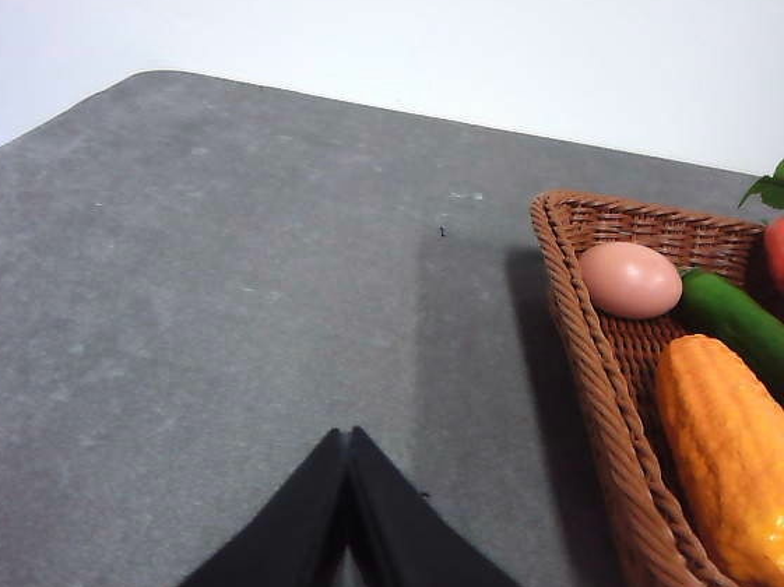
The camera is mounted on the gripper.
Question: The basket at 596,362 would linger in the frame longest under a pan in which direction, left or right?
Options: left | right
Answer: right

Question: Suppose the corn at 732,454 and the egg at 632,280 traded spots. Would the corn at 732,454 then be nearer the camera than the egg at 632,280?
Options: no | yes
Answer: no

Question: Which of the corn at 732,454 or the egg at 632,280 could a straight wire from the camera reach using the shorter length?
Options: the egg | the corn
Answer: the corn

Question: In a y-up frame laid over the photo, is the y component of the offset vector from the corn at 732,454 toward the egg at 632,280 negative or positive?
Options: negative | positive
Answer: positive

